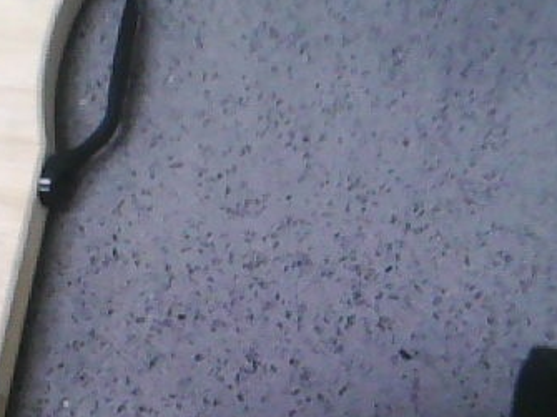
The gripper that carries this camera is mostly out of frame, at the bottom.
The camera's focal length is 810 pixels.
In the gripper's forward direction, the gap from the tips to the black handle measures 16 cm.
Relative to my fingers, the black handle is on my left.
